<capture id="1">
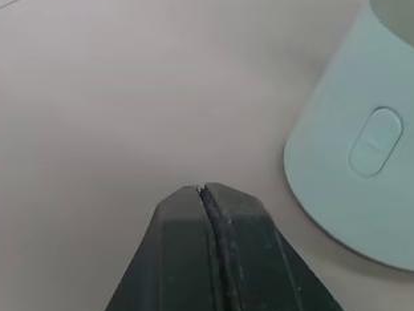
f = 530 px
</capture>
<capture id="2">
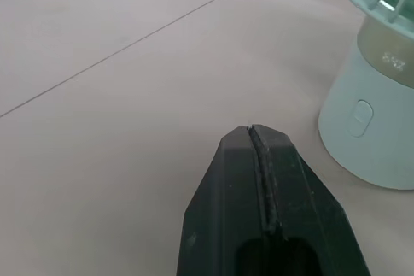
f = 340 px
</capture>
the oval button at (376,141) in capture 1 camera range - 15.2 centimeters.
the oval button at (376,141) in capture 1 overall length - 2.2 centimeters.
